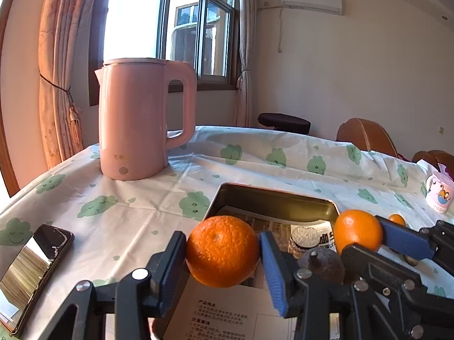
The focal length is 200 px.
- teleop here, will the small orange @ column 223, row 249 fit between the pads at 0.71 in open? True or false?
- False
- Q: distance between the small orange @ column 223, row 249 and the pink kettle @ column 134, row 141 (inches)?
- 10.9 in
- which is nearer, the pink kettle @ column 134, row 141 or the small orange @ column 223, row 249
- The small orange
